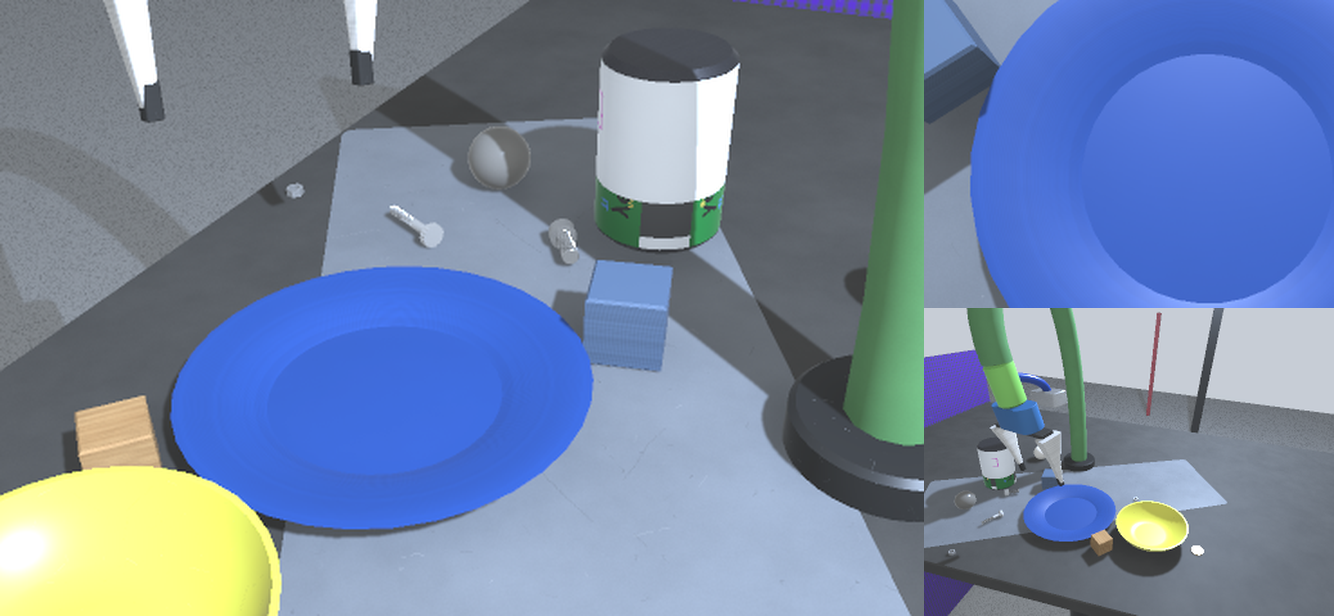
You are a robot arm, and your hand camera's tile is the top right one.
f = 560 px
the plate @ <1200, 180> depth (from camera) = 24.5 centimeters.
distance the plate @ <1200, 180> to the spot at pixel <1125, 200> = 3.4 centimeters.
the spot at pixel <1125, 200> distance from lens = 24.7 centimeters.
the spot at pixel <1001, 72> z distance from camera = 25.0 centimeters.
